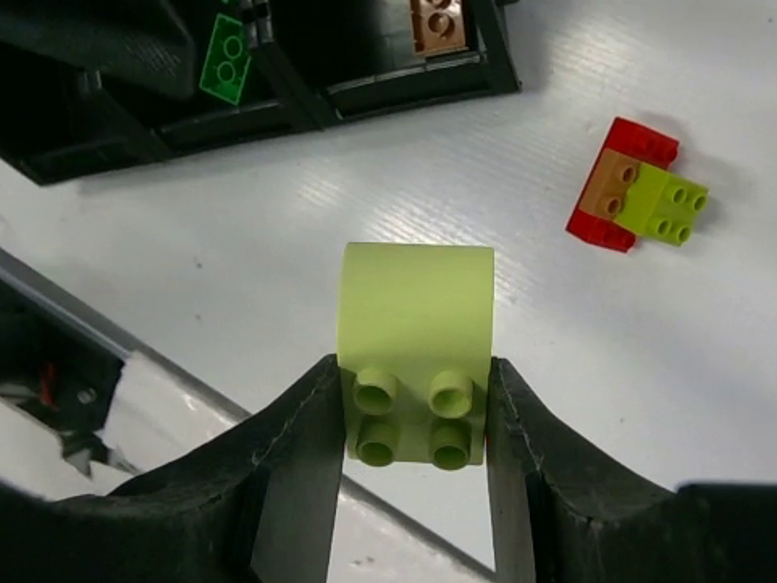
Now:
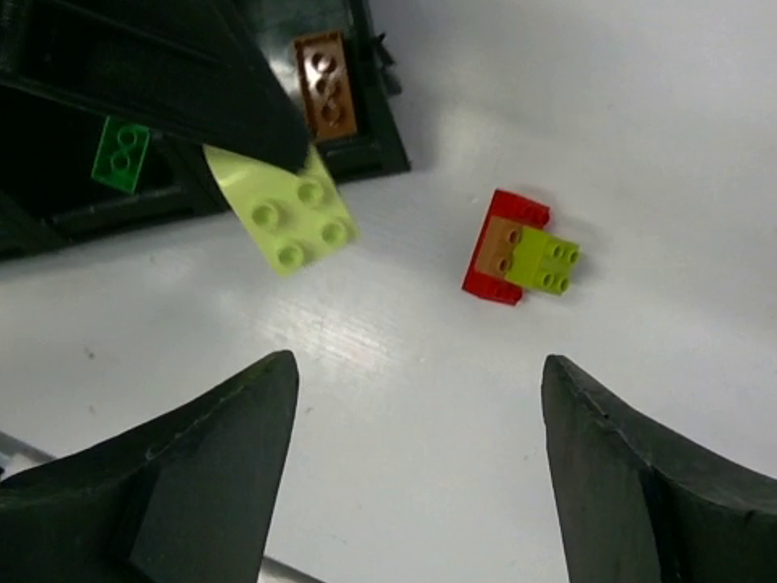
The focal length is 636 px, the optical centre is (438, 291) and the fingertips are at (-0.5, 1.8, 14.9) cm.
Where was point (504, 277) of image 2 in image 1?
[614, 220]
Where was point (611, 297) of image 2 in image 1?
[741, 252]
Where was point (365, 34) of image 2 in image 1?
out of view
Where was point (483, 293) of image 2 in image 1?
[589, 236]
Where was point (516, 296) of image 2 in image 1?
[627, 242]
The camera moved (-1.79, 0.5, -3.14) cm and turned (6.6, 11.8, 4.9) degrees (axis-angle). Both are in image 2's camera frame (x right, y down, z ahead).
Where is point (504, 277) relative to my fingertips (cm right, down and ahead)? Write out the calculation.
Match in image 1: (614, 220)
Lens distortion: small
Corrected for the turn = (614, 220) rotated by (-6.6, -11.8, -4.9) degrees = (475, 286)
Shift in x = 475 - 504 = -29 px
Pixels from centre = 475 - 438 = 37 px
Depth = (focal length · move right - pixels from centre · move ahead) / shift = (636 · (-1.79) - 37 · (-3.14)) / (-29) = (-1138.44 - (-116.18)) / (-29) = -1022.26 / (-29) = 35.3 cm
Right of the camera = (x - centre x) · depth / focal length = (504 - 438) · 35.3 / 636 = 3.7 cm
Down from the camera = (y - centre y) · depth / focal length = (277 - 291) · 35.3 / 636 = -0.8 cm
Offset = (right, down, depth) - fingertips = (3.7, -0.8, 35.3) - (-0.5, 1.8, 14.9) = (4.2, -2.6, 20.4) cm
Between the fingers? no
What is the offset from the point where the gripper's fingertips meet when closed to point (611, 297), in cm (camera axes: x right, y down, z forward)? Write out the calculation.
Match in image 1: (741, 252)
Lens distortion: small, but the shift is too small to rely on once the turn is undone
Estimated depth ≈ 38.9 cm
Right of the camera = (x - centre x) · depth / focal length = (611 - 438) · 38.9 / 636 = 10.6 cm
Down from the camera = (y - centre y) · depth / focal length = (297 - 291) · 38.9 / 636 = 0.4 cm
Offset = (right, down, depth) - fingertips = (10.6, 0.4, 38.9) - (-0.5, 1.8, 14.9) = (11.1, -1.4, 24.0) cm
Between the fingers? no
